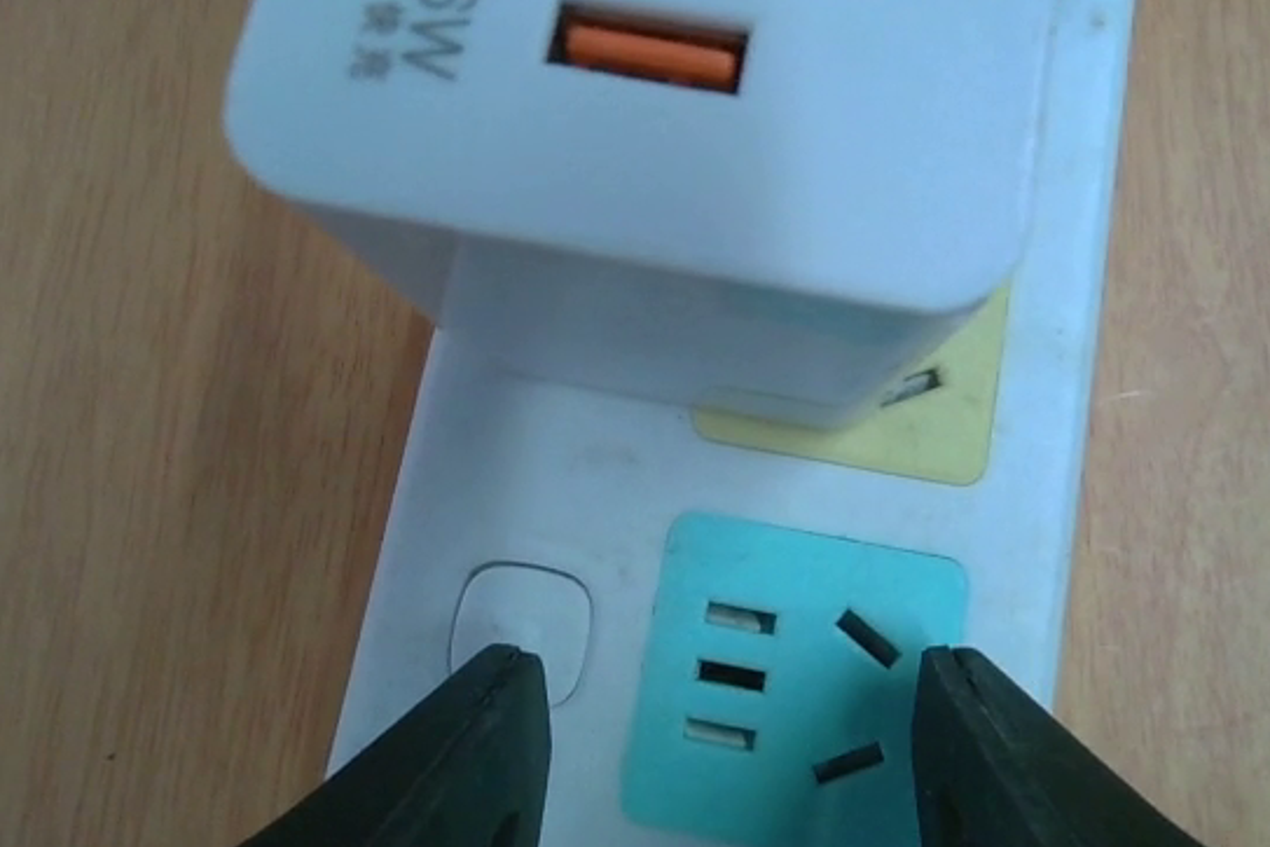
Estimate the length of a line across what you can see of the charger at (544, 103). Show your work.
True span ≈ 5.0 cm
Edge pixels: (236, 52), (1030, 184)
Span in the image = √((1030 − 236)² + (184 − 52)²) = 805 px
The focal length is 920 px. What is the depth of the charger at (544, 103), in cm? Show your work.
Depth = focal length × true span / span in the image = 920 × 5.0 / 805 = 5.7 cm
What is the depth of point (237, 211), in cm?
14.3
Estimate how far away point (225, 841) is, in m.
0.126
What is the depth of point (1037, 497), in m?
0.103
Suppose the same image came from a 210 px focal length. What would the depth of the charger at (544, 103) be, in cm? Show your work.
Depth = focal length × true span / span in the image = 210 × 5.0 / 805 = 1.3 cm
